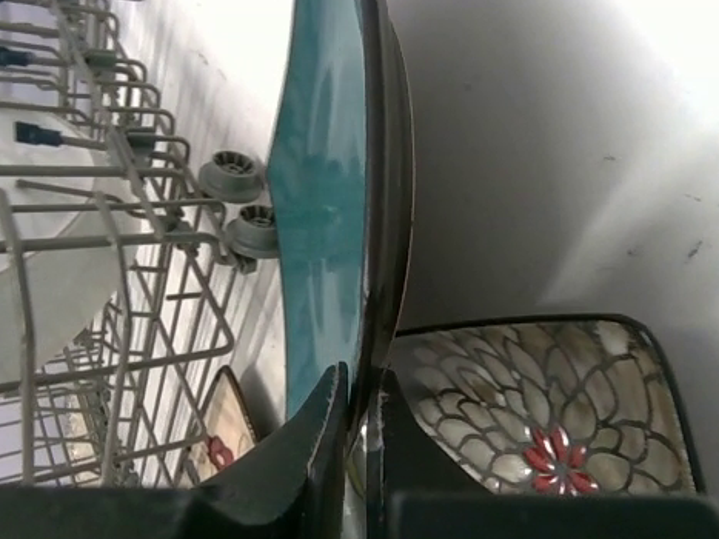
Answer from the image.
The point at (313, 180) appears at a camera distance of 0.206 m.
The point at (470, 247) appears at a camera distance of 0.223 m.
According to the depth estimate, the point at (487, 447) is 0.209 m from the camera.
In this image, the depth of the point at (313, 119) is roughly 0.199 m.
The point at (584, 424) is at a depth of 0.171 m.
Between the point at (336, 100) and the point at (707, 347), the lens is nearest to the point at (707, 347).
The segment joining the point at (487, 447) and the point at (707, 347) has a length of 0.085 m.
